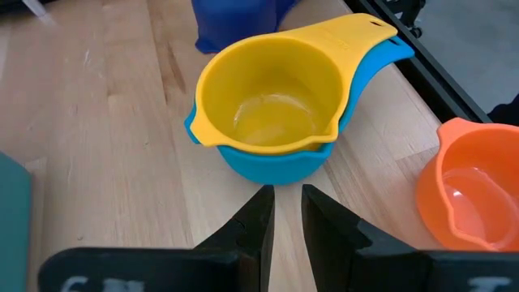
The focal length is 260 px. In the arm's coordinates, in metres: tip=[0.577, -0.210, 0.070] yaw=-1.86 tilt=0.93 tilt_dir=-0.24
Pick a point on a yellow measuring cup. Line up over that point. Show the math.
Yellow measuring cup: at (268, 90)
Where the gripper would land: (285, 232)
Error right in the picture ≈ -0.007 m
Error up in the picture ≈ 0.092 m
Picture right, in the arm's axes = (cos(yaw), sin(yaw)) = (cos(-1.86), sin(-1.86)) = (-0.285, -0.958)
Picture up, in the arm's axes = (-sin(yaw), cos(yaw)) = (0.958, -0.285)
Move = error right × picture right + error up × picture up = -0.007 × (-0.285, -0.958) + 0.092 × (0.958, -0.285) = (0.090, -0.020) m
Goal = tip + move = (0.577, -0.210) + (0.090, -0.020) = (0.667, -0.230) m
Length of the move = √(0.090² + (-0.020)²) = 0.092 m
Lined up to begin with (within 0.02 m)? 0.092 ≥ 0.02, so no
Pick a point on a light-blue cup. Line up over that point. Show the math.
Light-blue cup: at (276, 163)
Where the gripper would land: (285, 232)
Error right in the picture ≈ -0.004 m
Error up in the picture ≈ 0.021 m
Picture right, in the arm's axes = (cos(yaw), sin(yaw)) = (cos(-1.86), sin(-1.86)) = (-0.285, -0.958)
Picture up, in the arm's axes = (-sin(yaw), cos(yaw)) = (0.958, -0.285)
Move = error right × picture right + error up × picture up = -0.004 × (-0.285, -0.958) + 0.021 × (0.958, -0.285) = (0.021, -0.002) m
Goal = tip + move = (0.577, -0.210) + (0.021, -0.002) = (0.598, -0.212) m
Length of the move = √(0.021² + (-0.002)²) = 0.021 m
Lined up to begin with (within 0.02 m)? 0.021 ≥ 0.02, so no
